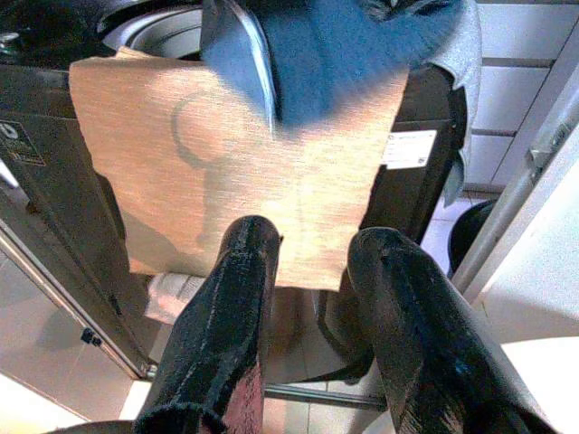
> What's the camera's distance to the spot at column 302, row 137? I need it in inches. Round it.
14 inches
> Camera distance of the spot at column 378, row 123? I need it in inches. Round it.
14 inches
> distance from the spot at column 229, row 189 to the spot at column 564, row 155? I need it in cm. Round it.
32 centimetres
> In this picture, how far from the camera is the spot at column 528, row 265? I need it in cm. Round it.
37 centimetres
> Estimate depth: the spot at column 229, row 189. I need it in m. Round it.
0.41 metres
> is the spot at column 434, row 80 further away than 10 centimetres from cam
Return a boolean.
True
